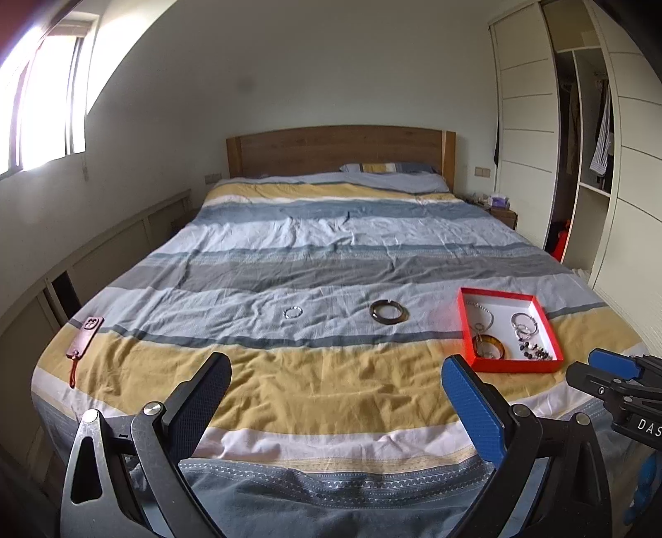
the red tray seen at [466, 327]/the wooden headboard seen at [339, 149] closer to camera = red tray
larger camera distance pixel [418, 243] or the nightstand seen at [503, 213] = nightstand seen at [503, 213]
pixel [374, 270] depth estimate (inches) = 26.9
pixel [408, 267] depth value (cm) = 69.4
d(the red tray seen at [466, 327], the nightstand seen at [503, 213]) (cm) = 179.2
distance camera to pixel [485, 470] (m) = 0.219
